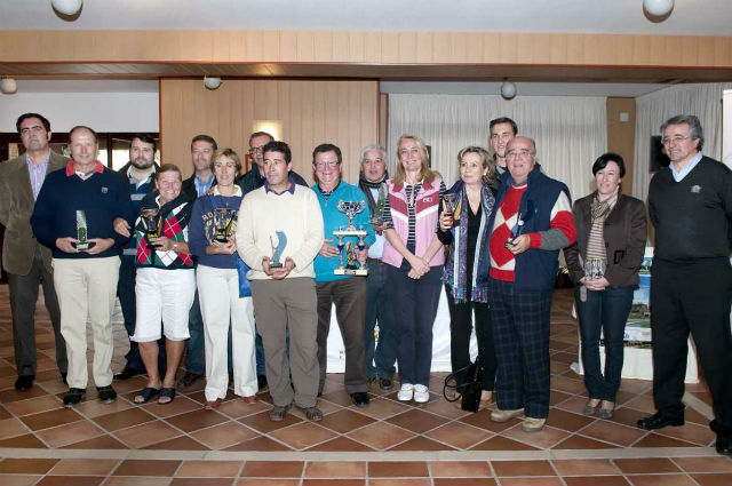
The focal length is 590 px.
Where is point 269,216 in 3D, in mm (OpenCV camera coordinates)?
(-569, -155, 3461)

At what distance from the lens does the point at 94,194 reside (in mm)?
3771

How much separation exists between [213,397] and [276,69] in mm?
3919

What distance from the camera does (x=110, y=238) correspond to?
380 centimetres

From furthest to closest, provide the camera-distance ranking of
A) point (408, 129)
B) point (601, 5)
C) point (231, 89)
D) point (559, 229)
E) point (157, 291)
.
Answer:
point (408, 129) > point (231, 89) > point (601, 5) > point (157, 291) > point (559, 229)

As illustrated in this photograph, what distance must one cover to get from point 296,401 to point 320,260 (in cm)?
89

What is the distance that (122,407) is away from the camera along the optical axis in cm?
380

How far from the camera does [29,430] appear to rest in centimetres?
343

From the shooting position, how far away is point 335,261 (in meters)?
3.72

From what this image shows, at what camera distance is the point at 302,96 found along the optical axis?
8.31m

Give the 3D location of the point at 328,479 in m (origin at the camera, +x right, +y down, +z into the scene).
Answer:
(-0.18, 1.13, 2.81)

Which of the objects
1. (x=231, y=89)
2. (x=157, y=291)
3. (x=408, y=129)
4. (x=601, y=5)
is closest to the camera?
(x=157, y=291)

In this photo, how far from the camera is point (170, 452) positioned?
312 centimetres

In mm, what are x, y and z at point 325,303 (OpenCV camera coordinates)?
(-259, 387, 3752)

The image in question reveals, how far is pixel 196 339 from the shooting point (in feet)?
14.3

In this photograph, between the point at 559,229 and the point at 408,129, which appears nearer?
the point at 559,229

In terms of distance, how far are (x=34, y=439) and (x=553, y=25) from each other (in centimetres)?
551

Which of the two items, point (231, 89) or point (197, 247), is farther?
point (231, 89)

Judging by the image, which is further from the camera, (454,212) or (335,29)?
(335,29)

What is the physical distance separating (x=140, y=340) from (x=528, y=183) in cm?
258

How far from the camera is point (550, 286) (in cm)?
326

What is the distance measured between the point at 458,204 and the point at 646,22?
3551 mm

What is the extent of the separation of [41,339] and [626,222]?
5.41 meters
